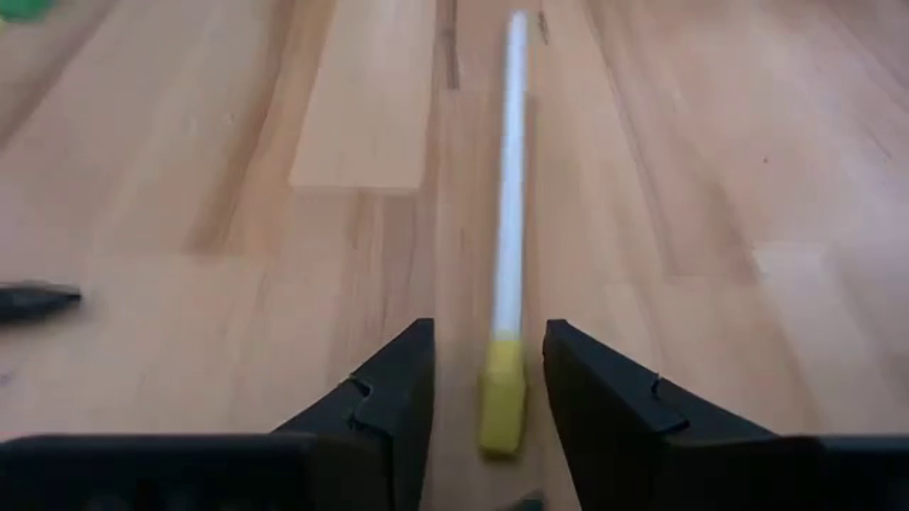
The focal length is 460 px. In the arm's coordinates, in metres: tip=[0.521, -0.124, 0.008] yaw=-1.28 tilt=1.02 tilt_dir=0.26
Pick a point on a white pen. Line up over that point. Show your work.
White pen: at (504, 270)
Where the gripper would land: (495, 340)
Error right in the picture ~ 0.005 m
Error up in the picture ~ 0.023 m
Picture right, in the arm's axes = (cos(yaw), sin(yaw)) = (cos(-1.28), sin(-1.28)) = (0.287, -0.958)
Picture up, in the arm's axes = (-sin(yaw), cos(yaw)) = (0.958, 0.287)
Move = error right * picture right + error up * picture up = 0.005 * (0.287, -0.958) + 0.023 * (0.958, 0.287) = (0.023, 0.002) m
Goal = tip + move = (0.521, -0.124) + (0.023, 0.002) = (0.544, -0.122) m
Length of the move = sqrt(0.023**2 + 0.002**2) = 0.023 m
Lined up before the move (within 0.02 m)? 0.023 >= 0.02, so no
